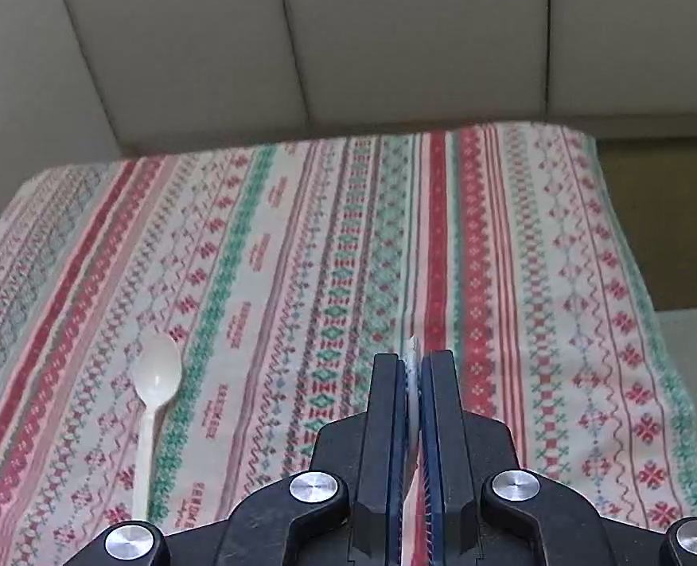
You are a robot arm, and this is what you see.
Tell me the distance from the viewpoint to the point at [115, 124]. 0.93 m
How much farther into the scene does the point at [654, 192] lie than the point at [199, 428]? 0.43 m
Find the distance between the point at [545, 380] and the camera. 0.32 m
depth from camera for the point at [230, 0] 0.75 m
